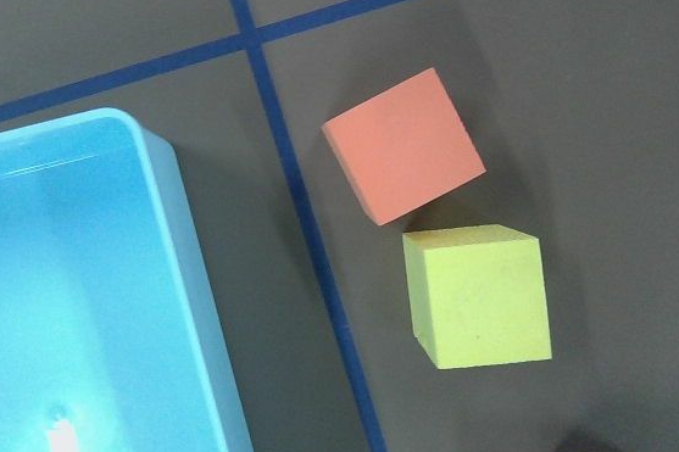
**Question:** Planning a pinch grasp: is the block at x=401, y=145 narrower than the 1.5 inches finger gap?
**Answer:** nope

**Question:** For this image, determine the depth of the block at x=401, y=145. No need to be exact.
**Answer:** About 12 inches from the camera.

